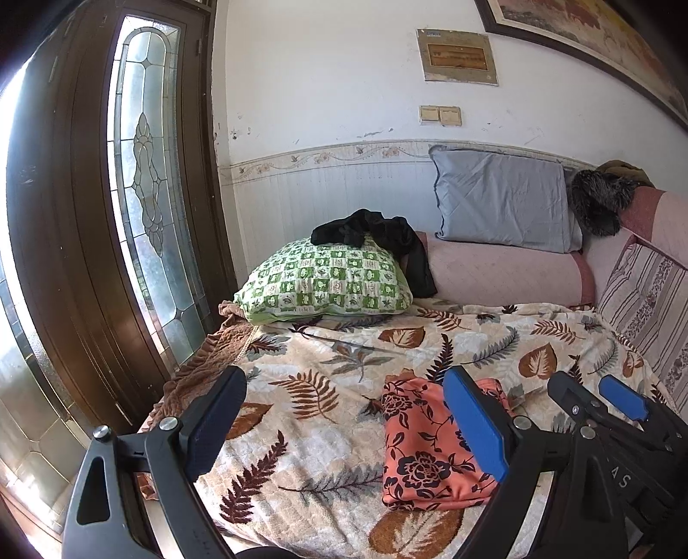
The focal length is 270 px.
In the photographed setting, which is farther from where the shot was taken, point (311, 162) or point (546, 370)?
point (311, 162)

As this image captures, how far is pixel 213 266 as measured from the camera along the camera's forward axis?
115.7cm

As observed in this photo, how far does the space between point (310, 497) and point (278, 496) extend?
0.053 m

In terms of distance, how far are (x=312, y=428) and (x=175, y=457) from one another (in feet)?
1.421

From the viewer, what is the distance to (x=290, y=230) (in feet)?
3.972

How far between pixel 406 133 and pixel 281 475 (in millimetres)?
1160

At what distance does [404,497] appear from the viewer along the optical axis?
26.6 cm

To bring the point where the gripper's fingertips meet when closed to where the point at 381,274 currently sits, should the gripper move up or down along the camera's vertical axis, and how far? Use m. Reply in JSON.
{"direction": "up", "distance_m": 0.095}

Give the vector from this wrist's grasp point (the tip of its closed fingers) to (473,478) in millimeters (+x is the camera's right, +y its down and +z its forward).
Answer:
(190, 231, 149)

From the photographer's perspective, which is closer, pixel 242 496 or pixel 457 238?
pixel 242 496

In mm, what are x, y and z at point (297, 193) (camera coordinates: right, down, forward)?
(-205, -466, 1125)

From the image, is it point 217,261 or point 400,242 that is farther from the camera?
point 217,261

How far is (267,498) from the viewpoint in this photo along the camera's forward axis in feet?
1.035

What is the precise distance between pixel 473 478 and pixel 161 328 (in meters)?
1.091

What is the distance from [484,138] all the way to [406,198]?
438mm

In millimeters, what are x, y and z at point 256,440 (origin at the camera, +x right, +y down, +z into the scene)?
(-159, 268, 417)

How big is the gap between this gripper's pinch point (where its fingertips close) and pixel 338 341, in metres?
0.581

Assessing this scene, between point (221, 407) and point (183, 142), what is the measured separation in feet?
3.996

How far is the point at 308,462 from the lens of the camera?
38.0 centimetres

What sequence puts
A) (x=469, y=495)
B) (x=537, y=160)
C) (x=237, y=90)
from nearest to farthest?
(x=469, y=495) < (x=537, y=160) < (x=237, y=90)

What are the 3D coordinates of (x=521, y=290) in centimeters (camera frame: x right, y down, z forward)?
(61.2, -2.0, 75.4)

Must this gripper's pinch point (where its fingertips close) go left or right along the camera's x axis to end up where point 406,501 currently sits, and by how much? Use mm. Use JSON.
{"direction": "right", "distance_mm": 86}

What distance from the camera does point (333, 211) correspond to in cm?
111.9

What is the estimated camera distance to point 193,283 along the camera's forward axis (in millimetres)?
1037

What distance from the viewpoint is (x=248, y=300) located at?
74.6 centimetres

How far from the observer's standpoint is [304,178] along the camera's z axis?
1.088 meters

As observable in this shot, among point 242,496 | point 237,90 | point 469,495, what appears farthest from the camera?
point 237,90
